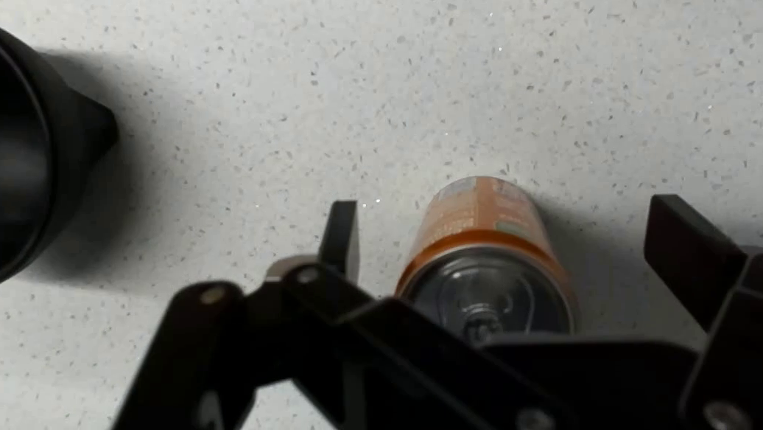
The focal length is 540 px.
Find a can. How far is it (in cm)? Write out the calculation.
Pixel: (483, 281)
Edges: (406, 266), (553, 251)
Apparent size = sqrt((553 - 406)^2 + (266 - 251)^2) = 148 px
Real size: about 4.8 cm
Depth = focal length * real size / apparent size = 540 * 4.8 / 148 = 17.5 cm
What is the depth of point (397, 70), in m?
0.259
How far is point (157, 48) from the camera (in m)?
0.270
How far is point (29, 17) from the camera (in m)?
0.276
